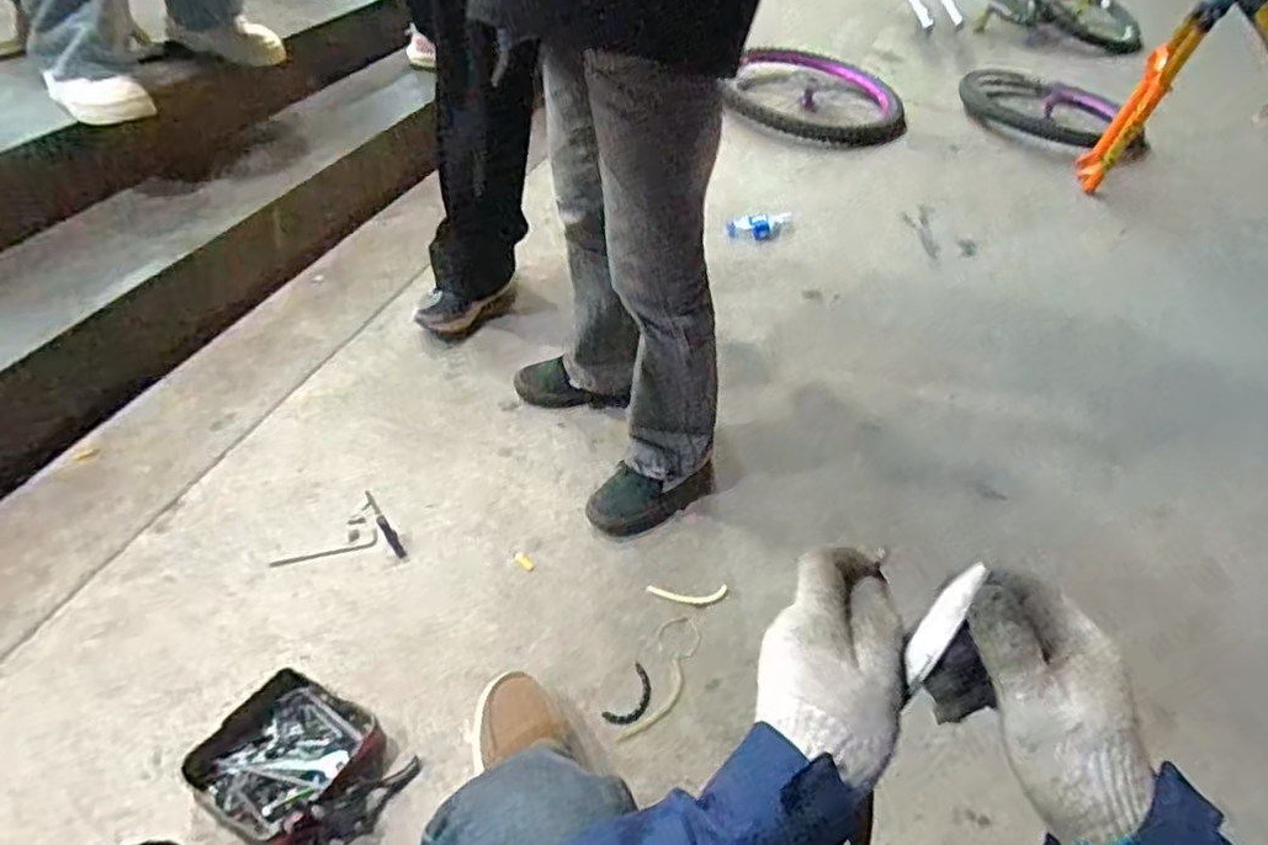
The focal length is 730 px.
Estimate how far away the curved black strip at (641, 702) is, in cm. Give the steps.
Opposite edges: (644, 666), (606, 722)
True size: about 9.0 cm
Apparent size = sqrt((644 - 606)^2 + (722 - 666)^2) = 68 px
Depth = focal length * true size / apparent size = 730 * 9.0 / 68 = 96.6 cm
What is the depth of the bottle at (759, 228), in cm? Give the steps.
Opposite edges: (725, 227), (790, 227)
True size: about 16.7 cm
Apparent size = 790 - 725 = 65 px
Depth = focal length * true size / apparent size = 730 * 16.7 / 65 = 187.6 cm
